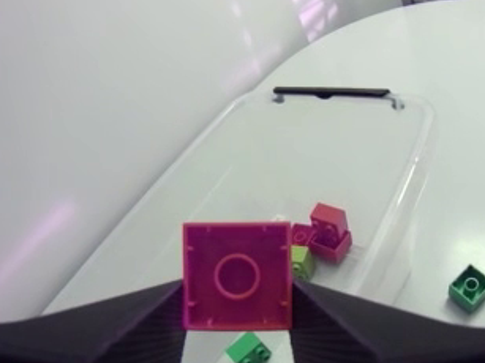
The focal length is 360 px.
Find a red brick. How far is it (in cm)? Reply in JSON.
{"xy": [239, 273], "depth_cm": 10.2}
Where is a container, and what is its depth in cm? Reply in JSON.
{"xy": [379, 123], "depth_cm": 25.5}
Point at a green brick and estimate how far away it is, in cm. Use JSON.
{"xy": [471, 289], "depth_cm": 26.8}
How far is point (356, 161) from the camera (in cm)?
29.8
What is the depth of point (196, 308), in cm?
9.9
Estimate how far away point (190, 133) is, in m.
0.67
